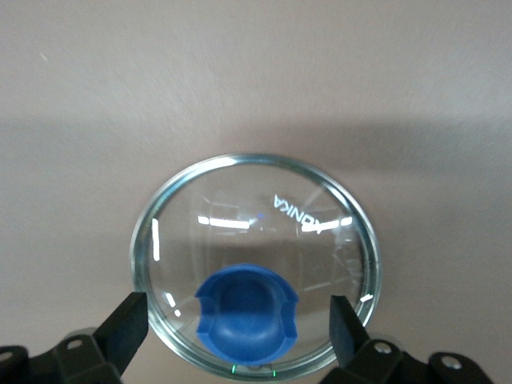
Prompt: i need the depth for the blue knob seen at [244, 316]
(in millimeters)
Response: 172 millimeters

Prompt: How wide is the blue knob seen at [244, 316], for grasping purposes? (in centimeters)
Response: 5.3 centimeters

